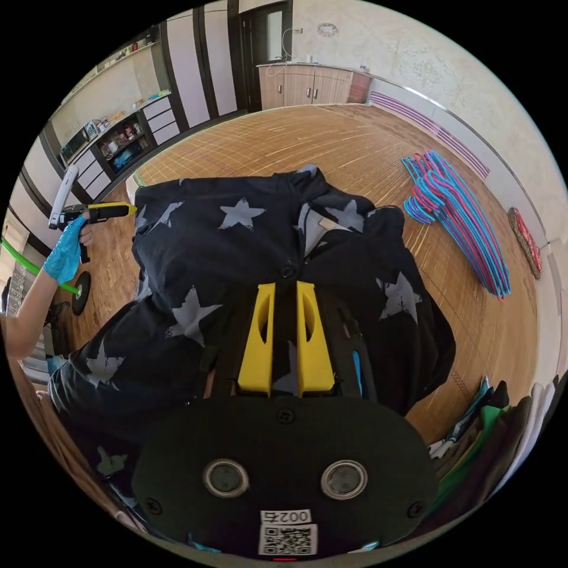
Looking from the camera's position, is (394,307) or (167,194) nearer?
(394,307)

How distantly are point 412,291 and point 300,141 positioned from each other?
2.284 ft

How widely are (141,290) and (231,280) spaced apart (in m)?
0.230

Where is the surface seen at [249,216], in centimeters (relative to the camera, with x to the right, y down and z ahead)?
(-7.9, -15.9, 33.8)

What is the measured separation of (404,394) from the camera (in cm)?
20.5

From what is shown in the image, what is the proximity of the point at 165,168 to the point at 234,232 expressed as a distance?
1.879ft

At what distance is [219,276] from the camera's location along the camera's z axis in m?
0.284

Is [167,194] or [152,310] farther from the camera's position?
[167,194]

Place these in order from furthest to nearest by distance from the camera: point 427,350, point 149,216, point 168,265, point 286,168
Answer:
point 286,168 → point 149,216 → point 168,265 → point 427,350

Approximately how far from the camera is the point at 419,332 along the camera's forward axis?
0.244 metres

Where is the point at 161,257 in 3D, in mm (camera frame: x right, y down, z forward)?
(-280, -71, 308)

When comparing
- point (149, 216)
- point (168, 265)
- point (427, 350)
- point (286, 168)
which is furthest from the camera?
point (286, 168)

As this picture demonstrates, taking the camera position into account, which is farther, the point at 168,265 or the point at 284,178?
the point at 284,178

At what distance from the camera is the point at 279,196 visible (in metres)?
0.367

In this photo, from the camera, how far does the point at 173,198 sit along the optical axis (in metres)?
0.368

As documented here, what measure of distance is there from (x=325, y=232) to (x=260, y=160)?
1.262 feet

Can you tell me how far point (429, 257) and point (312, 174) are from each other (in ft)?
1.281

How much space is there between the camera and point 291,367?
0.219 meters

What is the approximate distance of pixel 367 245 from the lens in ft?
1.022

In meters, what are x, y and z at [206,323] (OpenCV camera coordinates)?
(-0.134, 0.059, 0.260)

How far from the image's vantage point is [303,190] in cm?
37.0

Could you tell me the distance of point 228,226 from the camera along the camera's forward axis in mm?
322

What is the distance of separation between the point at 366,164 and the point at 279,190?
0.408 meters
